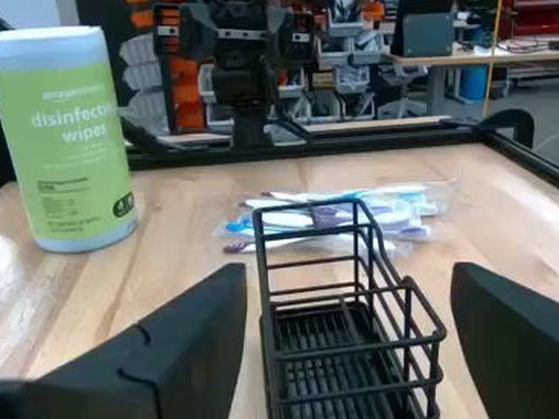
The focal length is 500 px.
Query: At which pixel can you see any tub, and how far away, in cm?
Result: (58, 136), 47 cm
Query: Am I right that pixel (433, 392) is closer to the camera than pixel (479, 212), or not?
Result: Yes.
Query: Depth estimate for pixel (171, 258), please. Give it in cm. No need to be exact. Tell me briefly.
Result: About 50 cm from the camera.
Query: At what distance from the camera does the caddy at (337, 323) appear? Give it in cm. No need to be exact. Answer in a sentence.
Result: The camera is 37 cm from the caddy at (337, 323).
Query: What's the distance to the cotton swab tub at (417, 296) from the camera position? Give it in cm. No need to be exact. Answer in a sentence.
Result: I can't answer that: there isn't a cotton swab tub in the photo.
